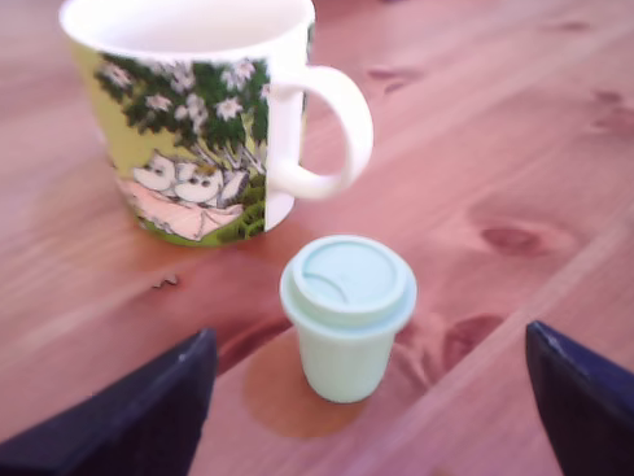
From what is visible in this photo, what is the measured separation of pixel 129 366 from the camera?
7.24 inches

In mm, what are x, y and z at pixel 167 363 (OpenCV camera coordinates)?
(-28, 23, 111)

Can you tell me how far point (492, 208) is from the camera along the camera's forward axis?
24.6 centimetres

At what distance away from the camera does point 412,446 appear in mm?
164

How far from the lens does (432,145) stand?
28.1cm

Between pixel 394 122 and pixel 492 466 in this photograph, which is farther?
pixel 394 122

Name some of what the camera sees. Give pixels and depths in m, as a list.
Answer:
- reddish-brown wooden table (600, 157): 0.276 m
- short glazed mug (201, 107): 0.180 m
- small pale sage-green plastic capsule (348, 335): 0.144 m

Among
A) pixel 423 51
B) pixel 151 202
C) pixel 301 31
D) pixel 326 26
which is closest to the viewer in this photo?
pixel 301 31

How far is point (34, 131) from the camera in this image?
0.932 ft

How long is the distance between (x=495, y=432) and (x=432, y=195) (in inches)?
4.40

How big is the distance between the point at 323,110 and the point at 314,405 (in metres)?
0.175

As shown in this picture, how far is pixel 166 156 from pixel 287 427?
0.307ft

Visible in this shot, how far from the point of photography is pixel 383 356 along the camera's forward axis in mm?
161

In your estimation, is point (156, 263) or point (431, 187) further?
point (431, 187)

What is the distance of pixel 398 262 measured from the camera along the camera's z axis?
0.158 metres

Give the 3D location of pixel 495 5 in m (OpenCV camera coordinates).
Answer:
(0.135, -0.175, 0.431)

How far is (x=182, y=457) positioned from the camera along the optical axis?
0.112 meters

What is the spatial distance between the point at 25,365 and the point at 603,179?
0.794 ft
